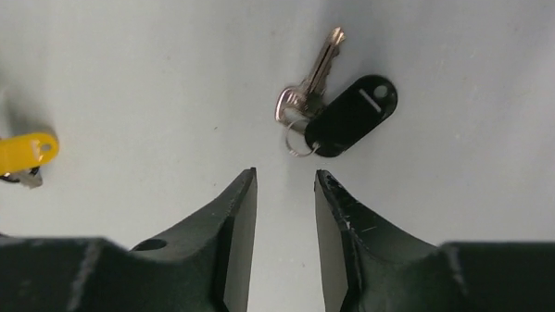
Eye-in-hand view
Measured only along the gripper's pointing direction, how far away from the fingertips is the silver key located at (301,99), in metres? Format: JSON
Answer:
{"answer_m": 0.04}
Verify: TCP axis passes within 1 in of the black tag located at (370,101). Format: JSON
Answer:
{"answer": false}
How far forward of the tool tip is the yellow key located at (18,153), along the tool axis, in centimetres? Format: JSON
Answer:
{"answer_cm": 4}
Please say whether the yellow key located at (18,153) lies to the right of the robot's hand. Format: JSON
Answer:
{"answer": false}
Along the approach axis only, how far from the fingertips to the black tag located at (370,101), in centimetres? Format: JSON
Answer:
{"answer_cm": 3}
